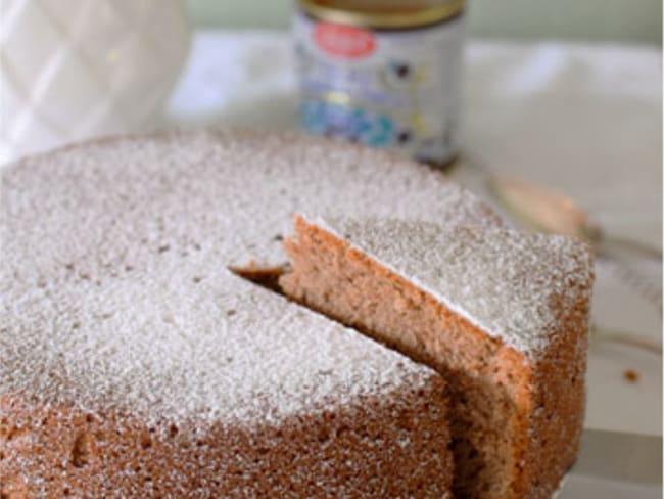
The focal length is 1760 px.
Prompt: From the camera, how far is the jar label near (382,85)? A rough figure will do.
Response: around 81cm

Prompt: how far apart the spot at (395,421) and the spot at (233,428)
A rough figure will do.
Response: around 6cm

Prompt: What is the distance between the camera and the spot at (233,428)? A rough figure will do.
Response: around 60cm

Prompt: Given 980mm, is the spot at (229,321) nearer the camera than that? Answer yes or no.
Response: yes

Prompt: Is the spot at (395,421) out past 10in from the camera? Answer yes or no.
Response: yes

